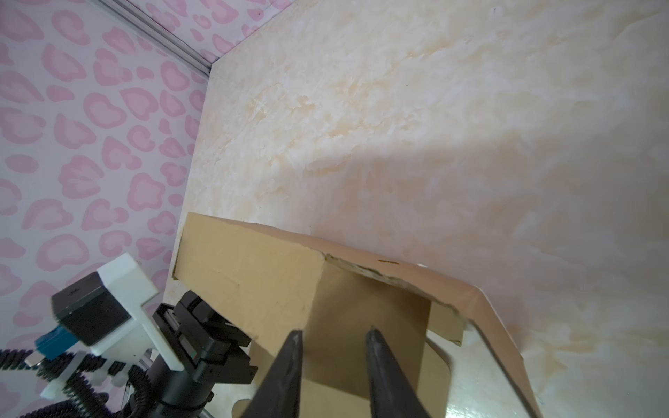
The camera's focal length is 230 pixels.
How far are the tips of the gripper jaws from the cardboard @ (279, 280) (centimeters)?

About 3.8 centimeters from the cardboard @ (279, 280).

